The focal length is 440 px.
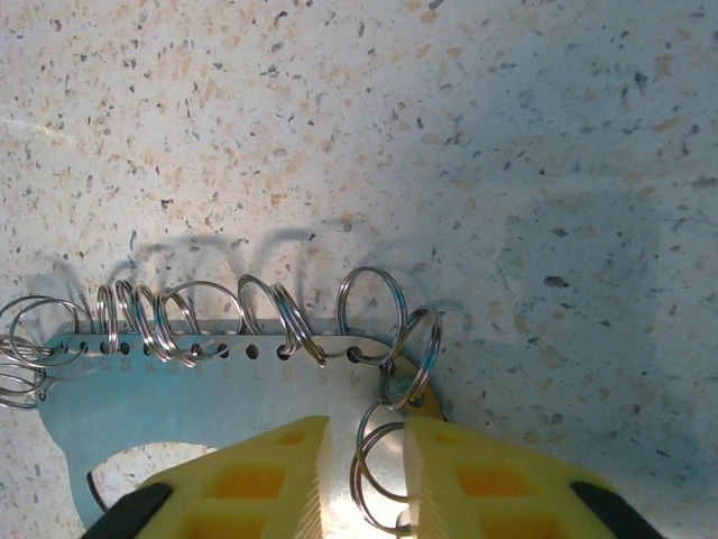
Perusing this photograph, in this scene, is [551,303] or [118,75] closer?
[551,303]

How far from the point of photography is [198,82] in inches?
4.94

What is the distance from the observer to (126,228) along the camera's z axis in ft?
0.462

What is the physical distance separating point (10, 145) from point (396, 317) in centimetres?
16.4

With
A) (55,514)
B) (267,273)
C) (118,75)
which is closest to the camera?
(267,273)

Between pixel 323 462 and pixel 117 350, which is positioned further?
pixel 117 350

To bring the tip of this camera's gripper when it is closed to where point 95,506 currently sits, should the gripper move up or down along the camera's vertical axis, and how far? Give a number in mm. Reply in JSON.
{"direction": "down", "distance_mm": 47}

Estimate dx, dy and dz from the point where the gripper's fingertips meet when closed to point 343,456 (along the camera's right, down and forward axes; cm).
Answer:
(-0.6, 1.1, 1.7)

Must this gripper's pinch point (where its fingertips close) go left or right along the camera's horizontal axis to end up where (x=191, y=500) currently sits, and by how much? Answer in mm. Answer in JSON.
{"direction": "left", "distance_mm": 25}

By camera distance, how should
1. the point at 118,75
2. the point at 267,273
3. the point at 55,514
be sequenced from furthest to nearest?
the point at 55,514, the point at 118,75, the point at 267,273

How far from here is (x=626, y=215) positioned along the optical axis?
0.084m

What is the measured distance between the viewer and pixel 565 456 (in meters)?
0.090

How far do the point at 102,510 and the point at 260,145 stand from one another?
13.6cm

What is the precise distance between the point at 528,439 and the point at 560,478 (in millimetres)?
30

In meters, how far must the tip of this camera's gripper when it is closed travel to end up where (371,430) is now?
0.015

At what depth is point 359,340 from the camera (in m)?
0.107

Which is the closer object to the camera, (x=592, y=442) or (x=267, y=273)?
(x=592, y=442)

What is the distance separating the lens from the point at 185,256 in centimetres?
13.0

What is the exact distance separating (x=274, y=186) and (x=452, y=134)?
0.158 feet

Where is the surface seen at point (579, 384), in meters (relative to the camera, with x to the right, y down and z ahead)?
(0.044, 0.022, 0.088)

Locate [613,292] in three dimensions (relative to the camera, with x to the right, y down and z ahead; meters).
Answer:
(0.049, 0.004, 0.085)

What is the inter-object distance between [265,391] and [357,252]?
0.046 metres

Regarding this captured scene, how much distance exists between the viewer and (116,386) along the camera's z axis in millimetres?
142

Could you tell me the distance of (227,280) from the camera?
124 millimetres

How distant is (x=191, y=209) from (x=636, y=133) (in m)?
0.112

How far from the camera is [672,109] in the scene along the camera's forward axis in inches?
3.14

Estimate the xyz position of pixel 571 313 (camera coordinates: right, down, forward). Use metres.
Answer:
(0.043, 0.008, 0.088)
